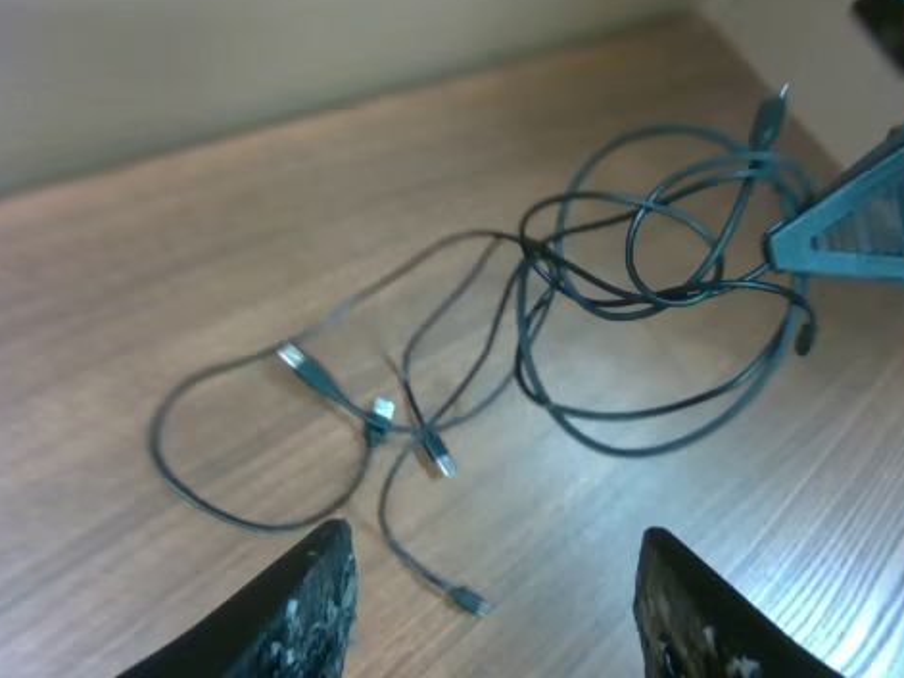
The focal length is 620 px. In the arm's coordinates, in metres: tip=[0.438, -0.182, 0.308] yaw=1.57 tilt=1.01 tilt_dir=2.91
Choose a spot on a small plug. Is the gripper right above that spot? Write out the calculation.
Small plug: at (467, 598)
Spot straight below the gripper: (306, 648)
Offset right in the picture: about 0.096 m
Offset up in the picture: about 0.032 m
Picture right, in the arm's axes = (cos(yaw), sin(yaw)) = (cos(1.57), sin(1.57)) = (0.001, 1.000)
Picture up, in the arm's axes = (-sin(yaw), cos(yaw)) = (-1.000, 0.001)
Move = offset right * picture right + offset up * picture up = 0.096 * (0.001, 1.000) + 0.032 * (-1.000, 0.001) = (-0.032, 0.096) m
Target = tip + move = (0.438, -0.182) + (-0.032, 0.096) = (0.406, -0.086) m
Distance to move = sqrt((-0.032)^2 + 0.096^2) = 0.101 m
Lined up (within 0.02 m)? 0.101 >= 0.02, so no
